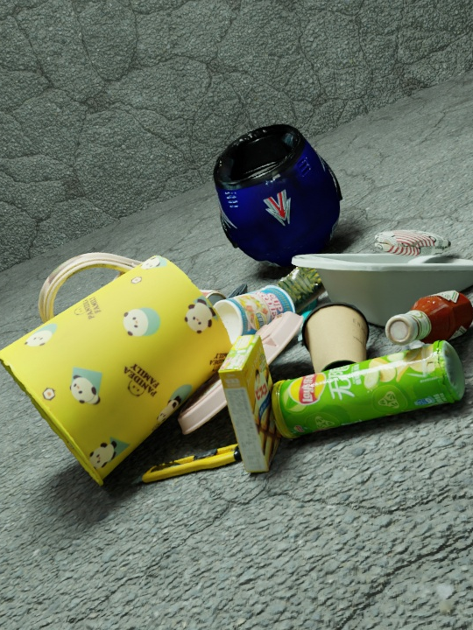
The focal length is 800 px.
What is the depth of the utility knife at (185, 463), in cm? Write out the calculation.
Edge pixels: (141, 478), (239, 452)
Actual size across the line of sight ≈ 12.8 cm
Size in pixels = √((239 − 141)² + (478 − 452)²) = 101 px
Depth = focal length × actual size / size in pixels = 800 × 12.8 / 101 = 101.4 cm
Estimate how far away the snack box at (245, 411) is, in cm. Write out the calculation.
Edge pixels: (236, 340), (269, 469)
Actual size across the line of sight ≈ 15.7 cm
Size in pixels = √((269 − 236)² + (469 − 340)²) = 133 px
Depth = focal length × actual size / size in pixels = 800 × 15.7 / 133 = 94.4 cm
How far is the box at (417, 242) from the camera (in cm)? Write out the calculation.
Edge pixels: (374, 240), (450, 245)
Actual size across the line of sight ≈ 11.7 cm
Size in pixels = √((450 − 374)² + (245 − 240)²) = 76 px
Depth = focal length × actual size / size in pixels = 800 × 11.7 / 76 = 123.2 cm
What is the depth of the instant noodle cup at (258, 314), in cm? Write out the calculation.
Edge pixels: (223, 324), (287, 292)
Actual size across the line of sight ≈ 11.0 cm
Size in pixels = √((287 − 223)² + (324 − 292)²) = 72 px
Depth = focal length × actual size / size in pixels = 800 × 11.0 / 72 = 122.2 cm
